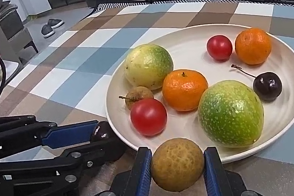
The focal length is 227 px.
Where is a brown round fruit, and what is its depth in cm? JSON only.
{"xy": [177, 164], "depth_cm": 11.2}
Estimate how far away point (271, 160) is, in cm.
17.9
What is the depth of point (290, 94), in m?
0.214
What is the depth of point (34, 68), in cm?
42.5
